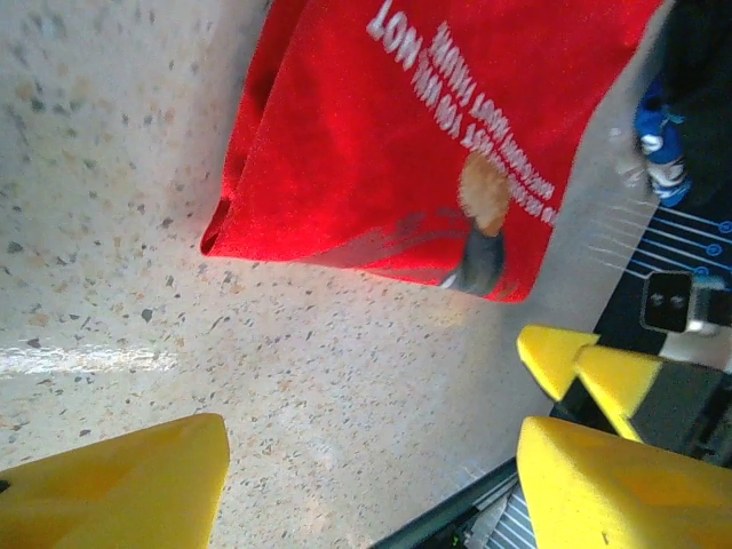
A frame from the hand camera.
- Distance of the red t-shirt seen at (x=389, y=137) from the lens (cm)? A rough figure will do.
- 14 centimetres
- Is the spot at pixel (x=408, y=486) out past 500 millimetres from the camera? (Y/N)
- N
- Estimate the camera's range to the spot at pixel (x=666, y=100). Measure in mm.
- 352 millimetres
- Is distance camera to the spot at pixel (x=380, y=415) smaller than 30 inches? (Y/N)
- Y
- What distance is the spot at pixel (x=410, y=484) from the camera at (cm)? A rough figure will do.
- 36 centimetres
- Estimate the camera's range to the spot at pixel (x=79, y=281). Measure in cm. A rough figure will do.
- 11 centimetres
